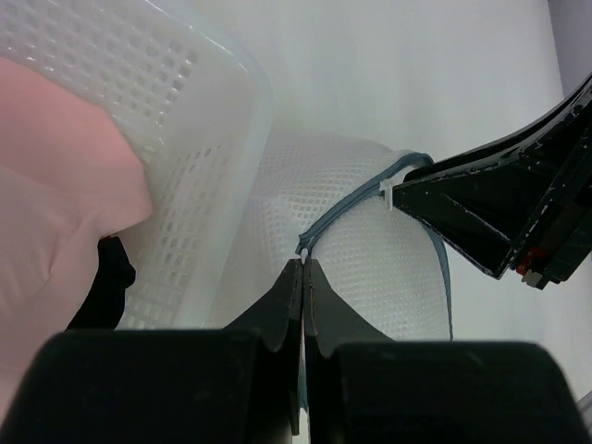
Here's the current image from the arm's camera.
Which sits closer to the camera, point 336,151 or point 494,271, in this frame?
A) point 494,271 B) point 336,151
A

The laundry bag at pixel 370,240 is how far from the camera?
A) 0.208 metres B) 0.385 metres
A

Estimate the distance between the camera and the pink cloth at pixel 65,185.
A) 0.140 metres B) 0.225 metres
B

Where along the depth axis is point 311,330, counting from the camera?
A) 0.718 metres B) 0.162 metres C) 0.077 metres D) 0.341 metres
C

Estimate how far from the lens point 16,246 is.
A) 0.163 metres B) 0.096 metres
A

Estimate how far from the lens point 277,421 is.
A) 0.063 metres B) 0.031 metres
A

What's the distance from my viewpoint to point 200,246?
A) 0.194 metres B) 0.331 metres
A

